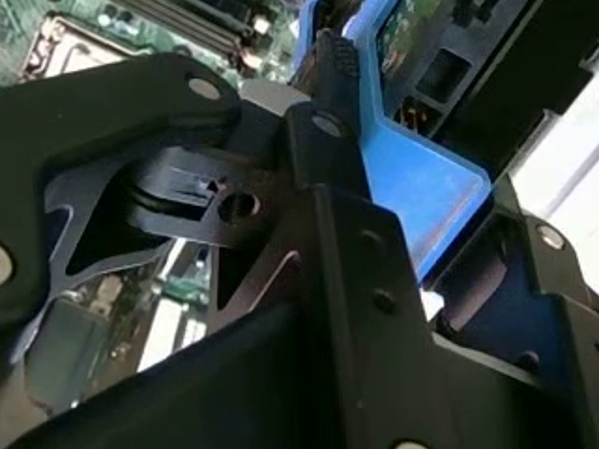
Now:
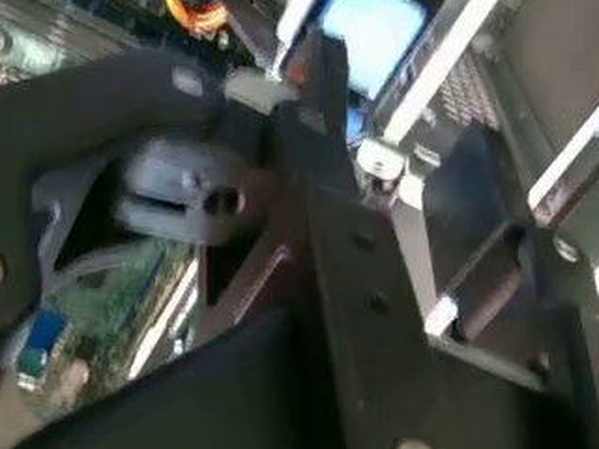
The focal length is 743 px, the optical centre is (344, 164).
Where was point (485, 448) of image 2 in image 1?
on the gripper
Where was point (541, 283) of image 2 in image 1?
on the gripper
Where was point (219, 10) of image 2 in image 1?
out of view
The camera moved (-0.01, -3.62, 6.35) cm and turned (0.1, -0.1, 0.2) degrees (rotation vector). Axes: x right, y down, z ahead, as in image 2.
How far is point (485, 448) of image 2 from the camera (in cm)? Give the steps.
Same point in image 1: it moves with the camera, so can't triangulate
Depth ≈ 7.8 cm
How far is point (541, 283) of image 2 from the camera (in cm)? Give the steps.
Same point in image 1: it moves with the camera, so can't triangulate
Depth ≈ 10.9 cm
